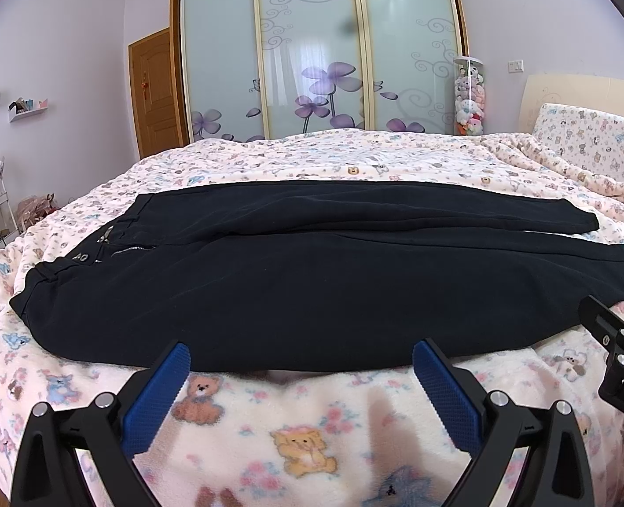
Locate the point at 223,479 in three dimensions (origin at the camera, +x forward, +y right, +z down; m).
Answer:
(0.085, -0.039, 0.102)

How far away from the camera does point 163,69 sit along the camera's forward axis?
7.027 ft

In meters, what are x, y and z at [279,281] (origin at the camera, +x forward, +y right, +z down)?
(0.222, -0.027, 0.023)

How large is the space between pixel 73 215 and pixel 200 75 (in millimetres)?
2077

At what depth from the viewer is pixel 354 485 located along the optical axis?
0.084 meters

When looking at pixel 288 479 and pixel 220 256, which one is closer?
pixel 288 479

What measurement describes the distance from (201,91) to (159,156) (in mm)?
1570

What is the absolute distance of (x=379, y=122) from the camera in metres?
2.004

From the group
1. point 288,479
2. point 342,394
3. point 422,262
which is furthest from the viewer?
point 422,262

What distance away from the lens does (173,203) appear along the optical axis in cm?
43.8

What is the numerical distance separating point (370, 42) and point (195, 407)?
7.975 feet

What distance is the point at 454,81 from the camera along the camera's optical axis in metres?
1.680

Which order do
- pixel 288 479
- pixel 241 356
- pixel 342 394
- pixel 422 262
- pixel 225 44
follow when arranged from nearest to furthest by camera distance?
pixel 288 479
pixel 342 394
pixel 241 356
pixel 422 262
pixel 225 44

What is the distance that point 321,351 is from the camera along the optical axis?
15.6cm

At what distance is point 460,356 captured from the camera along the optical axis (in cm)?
14.6

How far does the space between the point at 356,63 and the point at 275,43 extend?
2.247 ft

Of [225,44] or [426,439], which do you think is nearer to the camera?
[426,439]

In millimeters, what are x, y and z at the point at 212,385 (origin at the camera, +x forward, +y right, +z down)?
(135, -57, 76)

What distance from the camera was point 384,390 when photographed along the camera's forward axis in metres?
0.131

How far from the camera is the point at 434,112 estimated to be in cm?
189.8

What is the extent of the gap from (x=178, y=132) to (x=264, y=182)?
2.196 meters

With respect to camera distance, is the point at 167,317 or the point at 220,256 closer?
the point at 167,317

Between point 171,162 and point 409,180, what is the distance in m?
0.792
